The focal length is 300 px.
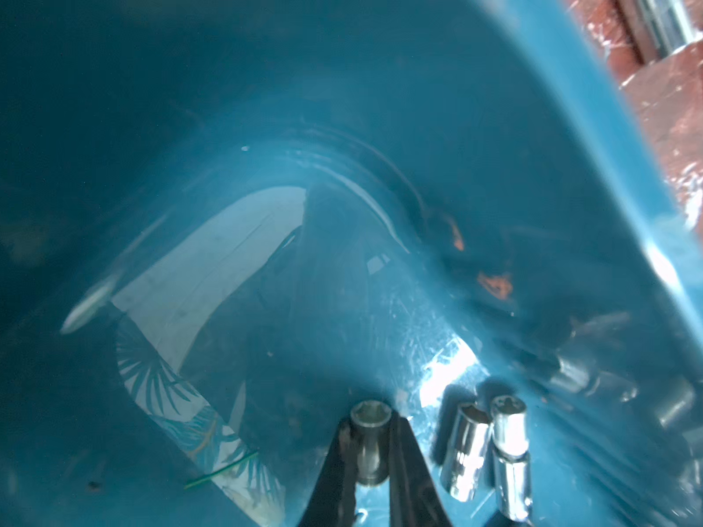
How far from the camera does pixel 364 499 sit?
0.333 ft

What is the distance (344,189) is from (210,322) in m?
0.054

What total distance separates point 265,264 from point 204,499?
0.073 meters

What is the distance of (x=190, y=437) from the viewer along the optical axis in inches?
3.72

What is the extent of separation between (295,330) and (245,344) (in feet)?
0.050

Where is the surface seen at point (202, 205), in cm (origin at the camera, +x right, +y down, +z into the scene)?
(-4.1, -1.5, 8.7)

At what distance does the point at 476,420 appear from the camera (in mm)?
91

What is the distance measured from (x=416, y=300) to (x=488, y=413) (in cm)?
4.7

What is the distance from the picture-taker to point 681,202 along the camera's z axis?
0.099m

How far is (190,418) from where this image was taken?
94 millimetres

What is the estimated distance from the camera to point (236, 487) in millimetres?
97

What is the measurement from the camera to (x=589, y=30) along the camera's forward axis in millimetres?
90

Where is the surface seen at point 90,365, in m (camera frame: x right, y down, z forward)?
(-0.074, 0.027, 0.090)

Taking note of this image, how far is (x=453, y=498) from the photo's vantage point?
10.4 centimetres
